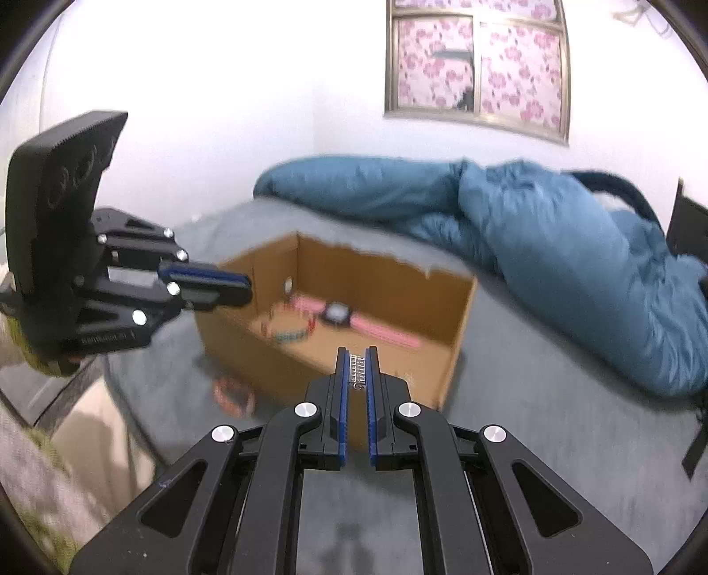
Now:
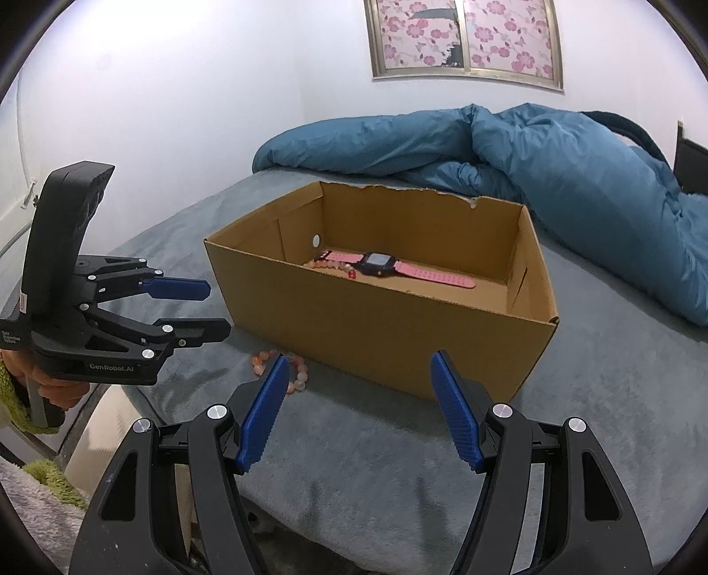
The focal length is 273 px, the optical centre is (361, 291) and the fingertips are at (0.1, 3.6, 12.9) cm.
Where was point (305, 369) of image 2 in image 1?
[254, 402]
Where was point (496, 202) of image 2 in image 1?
[448, 276]
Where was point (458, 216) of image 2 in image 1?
[414, 284]
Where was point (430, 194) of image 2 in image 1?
[390, 262]
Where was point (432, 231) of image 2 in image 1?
[390, 293]
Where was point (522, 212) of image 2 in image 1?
[472, 287]
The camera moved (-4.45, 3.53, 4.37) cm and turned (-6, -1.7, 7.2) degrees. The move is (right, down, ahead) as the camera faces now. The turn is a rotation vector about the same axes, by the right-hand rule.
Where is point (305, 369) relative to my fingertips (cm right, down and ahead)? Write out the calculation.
Match in image 1: (254, 402)
Lens distortion: too large to triangulate
Depth ≈ 23.8 cm
Right of the camera ≈ -5.1 cm
Down from the camera ≈ 7.1 cm
From the fingertips = (right, down, depth) - fingertips = (-5.1, 7.1, 23.8) - (0.1, 3.6, 12.9) = (-5.2, 3.5, 10.9) cm
Is that point where the fingertips would close? no
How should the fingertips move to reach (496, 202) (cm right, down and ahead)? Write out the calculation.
Match in image 1: (448, 276)
Lens distortion: too large to triangulate
Depth ≈ 28.5 cm
Right of the camera ≈ 16.1 cm
Down from the camera ≈ -10.7 cm
From the fingertips = (right, down, depth) - fingertips = (16.1, -10.7, 28.5) - (0.1, 3.6, 12.9) = (16.0, -14.3, 15.6) cm
Is that point where the fingertips would close? no
